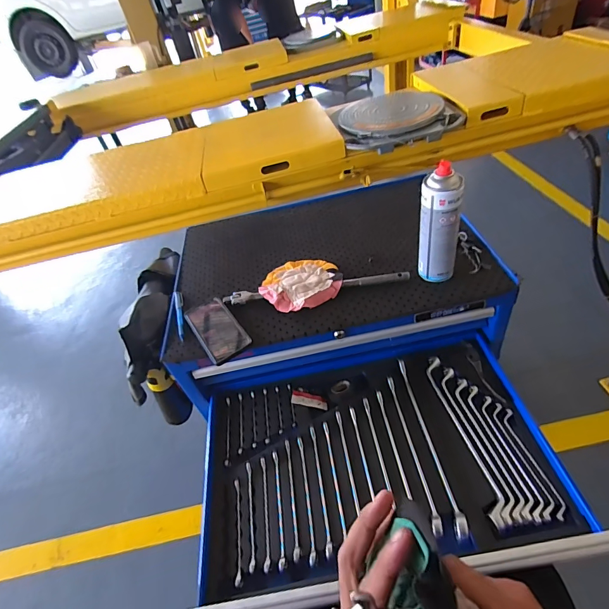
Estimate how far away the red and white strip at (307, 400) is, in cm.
76.0
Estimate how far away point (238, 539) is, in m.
0.610
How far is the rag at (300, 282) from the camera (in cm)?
76.3
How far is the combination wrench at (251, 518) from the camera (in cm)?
63.0
